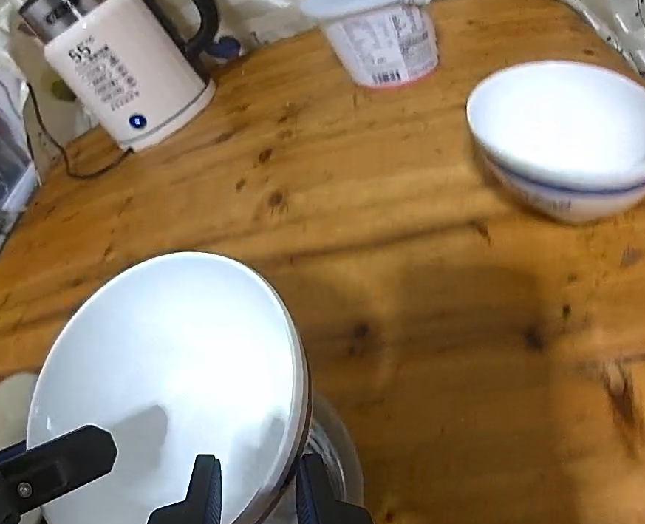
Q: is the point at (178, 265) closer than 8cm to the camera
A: No.
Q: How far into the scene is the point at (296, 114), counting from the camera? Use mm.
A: 414
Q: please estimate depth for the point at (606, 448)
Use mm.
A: 155
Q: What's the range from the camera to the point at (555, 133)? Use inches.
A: 9.3
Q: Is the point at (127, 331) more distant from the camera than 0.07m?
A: Yes.
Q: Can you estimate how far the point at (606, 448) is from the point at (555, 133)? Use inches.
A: 6.8
